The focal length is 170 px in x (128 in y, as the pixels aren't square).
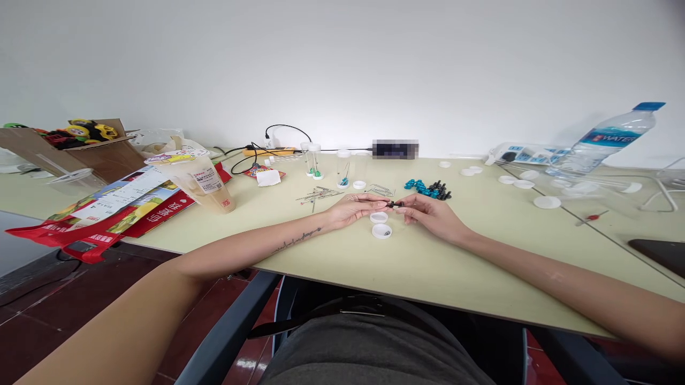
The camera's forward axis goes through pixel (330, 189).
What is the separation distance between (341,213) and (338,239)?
6.2 cm

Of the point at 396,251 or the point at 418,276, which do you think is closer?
the point at 418,276

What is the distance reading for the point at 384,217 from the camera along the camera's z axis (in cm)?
35.4

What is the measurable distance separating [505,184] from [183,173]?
0.736 m

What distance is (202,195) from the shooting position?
325 mm

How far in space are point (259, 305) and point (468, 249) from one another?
37.6 centimetres

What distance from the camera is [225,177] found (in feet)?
1.697

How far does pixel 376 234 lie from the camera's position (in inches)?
12.18

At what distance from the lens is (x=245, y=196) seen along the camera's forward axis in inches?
17.57

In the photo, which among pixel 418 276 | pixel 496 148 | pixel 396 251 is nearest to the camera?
pixel 418 276

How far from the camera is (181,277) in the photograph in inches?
8.17

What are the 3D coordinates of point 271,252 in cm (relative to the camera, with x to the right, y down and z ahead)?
(-9.4, 13.2, 26.8)

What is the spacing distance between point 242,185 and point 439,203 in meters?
0.497

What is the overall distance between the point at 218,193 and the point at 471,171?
0.677 m

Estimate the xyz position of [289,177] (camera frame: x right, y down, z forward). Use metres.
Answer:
(-0.128, -0.053, 0.530)

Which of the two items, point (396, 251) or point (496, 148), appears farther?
point (496, 148)

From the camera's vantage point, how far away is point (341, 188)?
1.525 feet

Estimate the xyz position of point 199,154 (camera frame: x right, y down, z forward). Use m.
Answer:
(-0.226, -0.083, 0.291)

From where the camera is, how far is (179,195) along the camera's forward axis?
0.420m

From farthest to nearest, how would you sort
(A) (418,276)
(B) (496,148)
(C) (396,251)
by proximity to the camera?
(B) (496,148) → (C) (396,251) → (A) (418,276)

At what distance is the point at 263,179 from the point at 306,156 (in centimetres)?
20.1

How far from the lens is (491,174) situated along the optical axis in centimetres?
51.1
